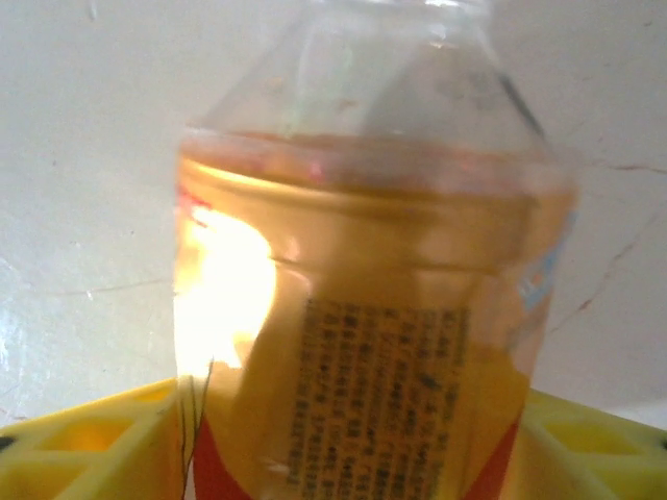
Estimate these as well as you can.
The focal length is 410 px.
**Question:** Give me the direct distance from the spot at <362, 418> to the spot at <237, 107>. (Unit: cm) No need to be exact. Answer in a sentence.
**Answer:** It comes to 7 centimetres.

**Question:** Of the spot at <237, 107> and the spot at <362, 418>, which lies nearer to the camera? Answer in a sentence.
**Answer:** The spot at <362, 418> sits closer.

**Question:** I'm trying to tell which is farther from the camera, the spot at <341, 236> or the spot at <26, 222>. Answer in a sentence.
**Answer:** The spot at <26, 222> is more distant.

